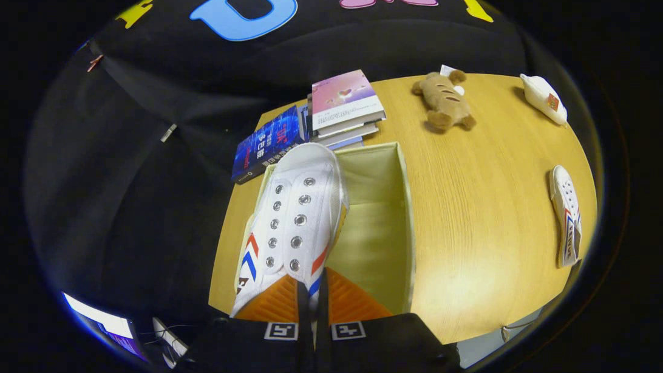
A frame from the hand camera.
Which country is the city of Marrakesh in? Morocco
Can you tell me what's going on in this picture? A gripper with orange fingers is holding a white sneaker over an open box on a wooden table, with books, a brown plush toy and another shoe nearby.
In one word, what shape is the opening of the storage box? Rectangular
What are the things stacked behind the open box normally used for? Reading
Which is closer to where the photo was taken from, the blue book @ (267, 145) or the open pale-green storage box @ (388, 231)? open pale-green storage box
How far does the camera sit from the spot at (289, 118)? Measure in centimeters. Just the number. 50.9
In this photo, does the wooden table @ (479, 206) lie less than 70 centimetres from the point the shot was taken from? yes
